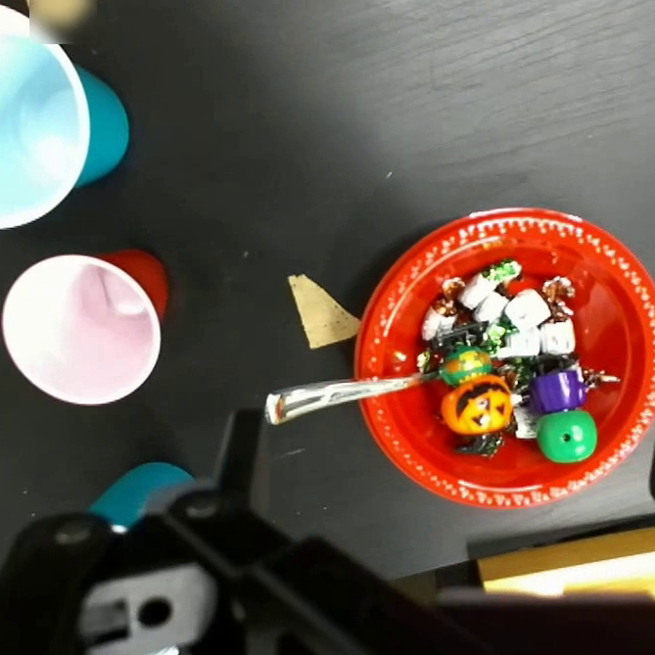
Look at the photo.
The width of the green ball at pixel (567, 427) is 3 centimetres.
